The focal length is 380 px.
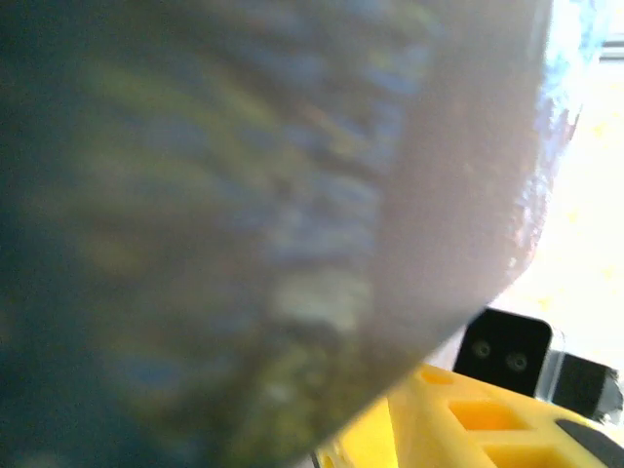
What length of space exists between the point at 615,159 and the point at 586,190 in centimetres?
5.9

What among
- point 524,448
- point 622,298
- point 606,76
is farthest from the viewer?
point 606,76

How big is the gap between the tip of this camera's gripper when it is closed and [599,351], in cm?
62.5

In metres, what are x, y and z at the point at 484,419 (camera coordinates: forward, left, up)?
(0.072, -0.033, -0.035)

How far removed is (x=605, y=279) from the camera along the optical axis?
0.554m

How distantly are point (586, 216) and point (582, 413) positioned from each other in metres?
0.536

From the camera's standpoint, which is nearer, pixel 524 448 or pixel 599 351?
pixel 524 448

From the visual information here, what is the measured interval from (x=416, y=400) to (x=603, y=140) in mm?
701

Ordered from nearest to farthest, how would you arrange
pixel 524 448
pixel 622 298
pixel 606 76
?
pixel 524 448 < pixel 622 298 < pixel 606 76

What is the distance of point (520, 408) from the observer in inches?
2.63

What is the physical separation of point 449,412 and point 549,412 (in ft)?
0.055

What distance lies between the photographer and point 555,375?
0.167 meters

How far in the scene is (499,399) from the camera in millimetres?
70

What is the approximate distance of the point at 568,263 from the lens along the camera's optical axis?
22.86 inches

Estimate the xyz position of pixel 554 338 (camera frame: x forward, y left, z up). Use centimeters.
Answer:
(16.8, -10.9, -4.6)

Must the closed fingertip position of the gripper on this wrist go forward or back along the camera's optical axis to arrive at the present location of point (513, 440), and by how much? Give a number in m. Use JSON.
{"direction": "back", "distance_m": 0.035}

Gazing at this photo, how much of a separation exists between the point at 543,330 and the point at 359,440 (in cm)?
10.8

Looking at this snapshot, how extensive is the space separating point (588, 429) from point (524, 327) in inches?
5.06

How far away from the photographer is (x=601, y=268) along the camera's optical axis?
0.559m

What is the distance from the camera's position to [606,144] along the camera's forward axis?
1.921 feet

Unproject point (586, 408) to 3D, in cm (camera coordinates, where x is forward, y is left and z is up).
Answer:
(15.8, -11.6, -7.2)

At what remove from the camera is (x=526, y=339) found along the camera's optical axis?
17.4cm

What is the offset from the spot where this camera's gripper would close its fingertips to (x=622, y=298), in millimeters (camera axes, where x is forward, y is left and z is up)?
(446, -447, -56)

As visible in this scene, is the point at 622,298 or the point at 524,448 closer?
the point at 524,448

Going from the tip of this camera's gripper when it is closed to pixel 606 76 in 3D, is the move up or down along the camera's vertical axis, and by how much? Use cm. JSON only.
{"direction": "up", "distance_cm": 28.6}

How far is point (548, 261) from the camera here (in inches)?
23.41

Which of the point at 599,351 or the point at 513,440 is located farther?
the point at 599,351
